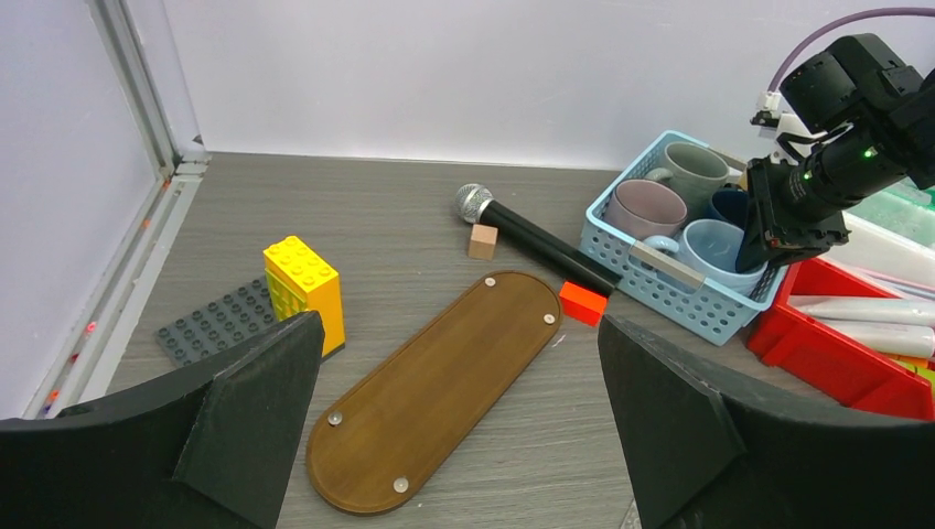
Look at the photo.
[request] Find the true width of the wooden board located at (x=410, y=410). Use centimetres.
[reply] About 9.9 centimeters across.
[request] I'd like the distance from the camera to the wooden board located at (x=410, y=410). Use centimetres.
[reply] It's roughly 40.9 centimeters from the lens.
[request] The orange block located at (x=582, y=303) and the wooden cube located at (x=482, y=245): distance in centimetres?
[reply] That's roughly 13.5 centimeters.
